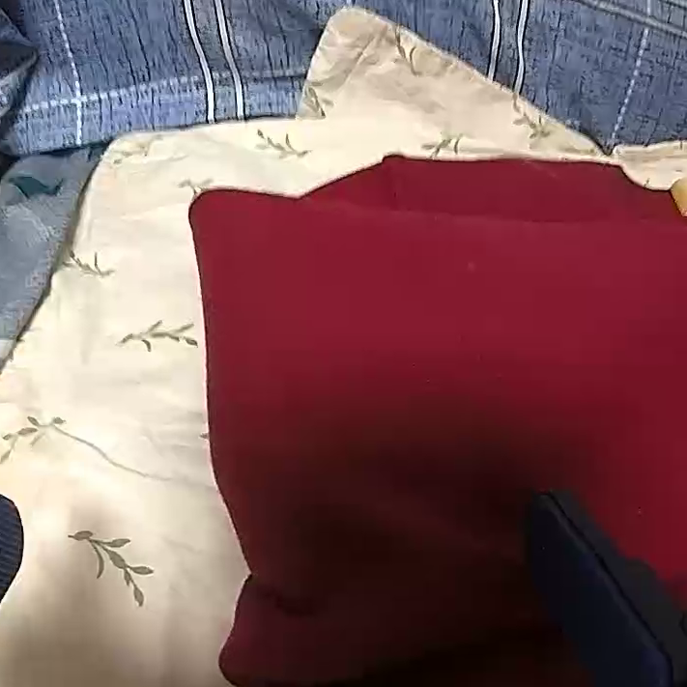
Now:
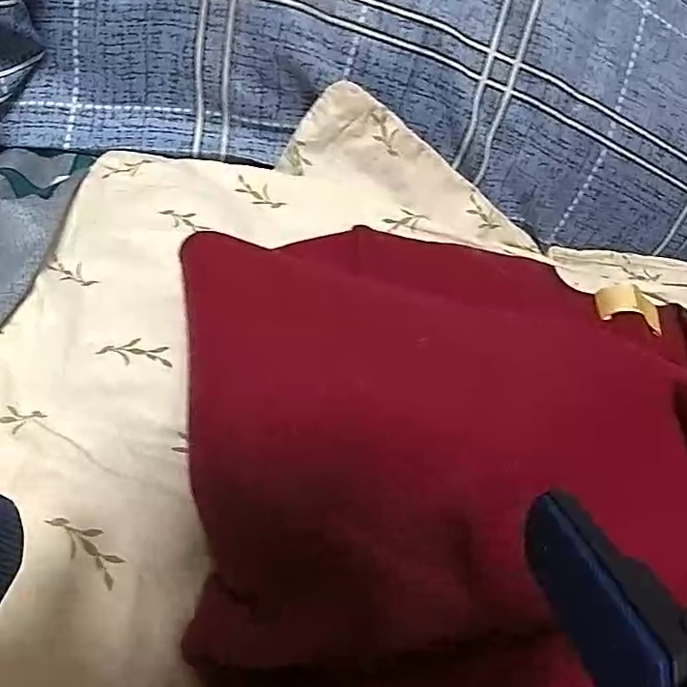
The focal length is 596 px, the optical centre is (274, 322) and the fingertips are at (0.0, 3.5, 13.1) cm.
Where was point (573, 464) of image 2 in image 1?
[645, 386]
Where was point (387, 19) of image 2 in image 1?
out of view
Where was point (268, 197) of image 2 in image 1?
[292, 147]
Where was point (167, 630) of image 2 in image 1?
[207, 646]
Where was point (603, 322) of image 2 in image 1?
[683, 217]
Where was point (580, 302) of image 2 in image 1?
[654, 201]
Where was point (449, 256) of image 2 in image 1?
[498, 172]
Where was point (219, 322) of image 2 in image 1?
[235, 286]
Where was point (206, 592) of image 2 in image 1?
[244, 598]
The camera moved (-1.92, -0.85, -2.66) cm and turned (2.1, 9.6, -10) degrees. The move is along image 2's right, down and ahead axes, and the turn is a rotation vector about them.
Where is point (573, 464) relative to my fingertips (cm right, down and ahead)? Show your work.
Match in image 1: (645, 386)
Lens distortion: too large to triangulate
Depth by eye ≈ 16.2 cm
Right of the camera ≈ 9.1 cm
Down from the camera ≈ 4.3 cm
From the fingertips = (right, down, depth) - fingertips = (9.1, 4.3, 16.2) - (0.0, 3.5, 13.1) = (9.1, 0.8, 3.1) cm
Between the fingers? no
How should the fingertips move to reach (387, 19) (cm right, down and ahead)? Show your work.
Match in image 1: out of view, so can't triangulate
Depth by eye ≈ 26.3 cm
Right of the camera ≈ 5.6 cm
Down from the camera ≈ -14.9 cm
From the fingertips = (right, down, depth) - fingertips = (5.6, -14.9, 26.3) - (0.0, 3.5, 13.1) = (5.6, -18.4, 13.2) cm
Between the fingers? no
